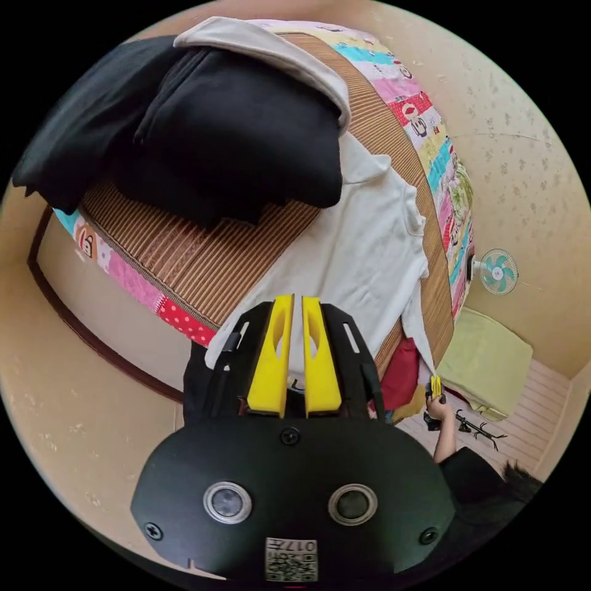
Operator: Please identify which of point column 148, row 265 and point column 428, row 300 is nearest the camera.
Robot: Weighing point column 148, row 265 against point column 428, row 300 for camera distance, the nearer is point column 148, row 265.
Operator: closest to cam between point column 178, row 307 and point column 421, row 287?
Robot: Of point column 178, row 307 and point column 421, row 287, nearest the camera position is point column 178, row 307.
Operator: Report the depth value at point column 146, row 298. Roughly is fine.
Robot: The range from the camera to point column 146, row 298 is 313 mm.
